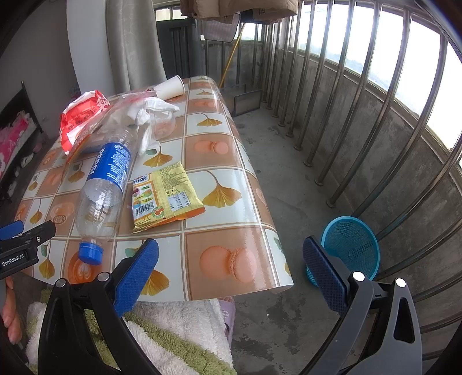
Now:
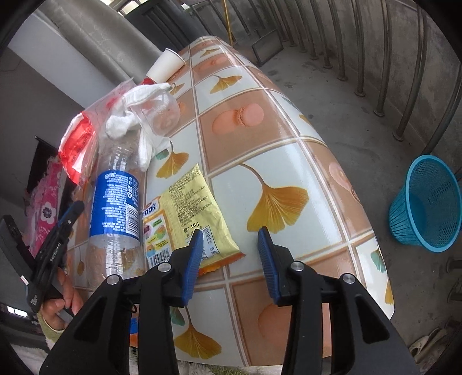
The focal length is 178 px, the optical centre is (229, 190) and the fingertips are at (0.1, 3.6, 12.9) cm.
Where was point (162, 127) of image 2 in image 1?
[155, 134]
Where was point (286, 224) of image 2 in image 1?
[226, 205]
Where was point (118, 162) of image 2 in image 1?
[123, 141]
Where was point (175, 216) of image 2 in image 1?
[161, 185]
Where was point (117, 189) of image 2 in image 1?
[121, 158]
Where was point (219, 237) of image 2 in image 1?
[191, 196]
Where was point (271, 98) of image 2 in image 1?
[235, 143]
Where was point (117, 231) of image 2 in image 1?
[115, 183]
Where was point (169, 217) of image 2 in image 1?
[155, 185]
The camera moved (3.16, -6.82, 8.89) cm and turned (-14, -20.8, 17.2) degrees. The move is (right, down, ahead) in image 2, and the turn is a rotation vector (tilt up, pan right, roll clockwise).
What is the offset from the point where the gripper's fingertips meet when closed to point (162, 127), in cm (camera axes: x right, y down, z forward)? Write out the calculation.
In image 1: (155, 134)
Lens distortion: too large to triangulate
Depth by eye ≈ 21.8 cm
Right of the camera ≈ -9.1 cm
Down from the camera ≈ -8.6 cm
Offset = (right, down, depth) − fingertips = (-9.1, -8.6, 21.8) − (0.1, 3.6, 12.9) = (-9.2, -12.2, 8.9) cm
If I closed now, would that point be between the fingertips? no
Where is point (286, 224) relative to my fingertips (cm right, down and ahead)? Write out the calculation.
In image 1: (226, 205)
Lens distortion: small
Corrected for the turn = (226, 205) rotated by (14, 20.8, -17.2) degrees = (291, 151)
Shift in y = 151 − 224 = -73 px
Pixels from centre = 151 − 190 = -39 px
Depth = (focal length × move down − pixels from centre × move ahead) ÷ shift = (178 × (-6.82) − (-39) × 8.89) ÷ (-73) = (-1213.96 − (-346.71)) ÷ (-73) = -867.25 ÷ (-73) = 11.9 cm
Right of the camera ≈ 4.0 cm
Down from the camera ≈ 2.4 cm
Offset = (right, down, depth) − fingertips = (4.0, 2.4, 11.9) − (0.1, 3.6, 12.9) = (3.9, -1.2, -1.0) cm
If I closed now, would that point be between the fingertips? maybe
